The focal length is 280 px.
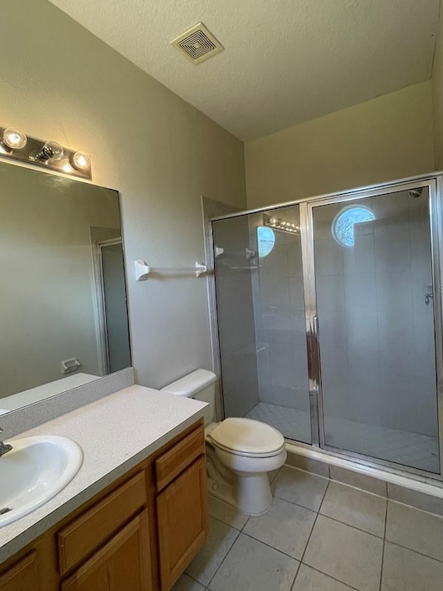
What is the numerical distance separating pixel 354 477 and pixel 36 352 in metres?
1.99

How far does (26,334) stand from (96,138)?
104 cm

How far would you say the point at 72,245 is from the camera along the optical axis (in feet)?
4.46

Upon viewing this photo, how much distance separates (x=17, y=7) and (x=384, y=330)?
2.83m

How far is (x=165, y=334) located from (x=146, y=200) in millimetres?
854

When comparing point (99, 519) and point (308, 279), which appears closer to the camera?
point (99, 519)

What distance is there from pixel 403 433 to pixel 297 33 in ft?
8.86

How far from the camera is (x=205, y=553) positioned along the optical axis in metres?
1.47

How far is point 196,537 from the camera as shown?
1288mm

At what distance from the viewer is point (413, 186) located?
1641 millimetres

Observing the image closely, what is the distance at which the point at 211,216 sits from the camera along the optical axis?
88.8 inches

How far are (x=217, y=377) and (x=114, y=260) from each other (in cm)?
124

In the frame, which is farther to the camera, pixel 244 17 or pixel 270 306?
pixel 270 306

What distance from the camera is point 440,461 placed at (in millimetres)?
1718

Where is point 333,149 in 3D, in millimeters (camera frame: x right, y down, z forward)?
(926, -1224, 2367)

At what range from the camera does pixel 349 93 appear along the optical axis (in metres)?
2.07

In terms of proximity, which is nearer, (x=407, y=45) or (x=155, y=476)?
(x=155, y=476)

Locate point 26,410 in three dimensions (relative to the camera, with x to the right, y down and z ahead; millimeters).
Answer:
(-787, 458, 1134)

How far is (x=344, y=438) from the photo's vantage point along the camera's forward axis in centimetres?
214

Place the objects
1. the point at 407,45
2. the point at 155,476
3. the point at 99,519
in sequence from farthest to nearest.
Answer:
the point at 407,45 → the point at 155,476 → the point at 99,519

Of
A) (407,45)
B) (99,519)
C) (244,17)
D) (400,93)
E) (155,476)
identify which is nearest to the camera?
(99,519)

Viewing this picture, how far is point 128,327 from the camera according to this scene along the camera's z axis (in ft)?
5.22

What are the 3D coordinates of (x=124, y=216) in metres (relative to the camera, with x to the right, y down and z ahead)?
(-0.55, -0.45, 1.58)
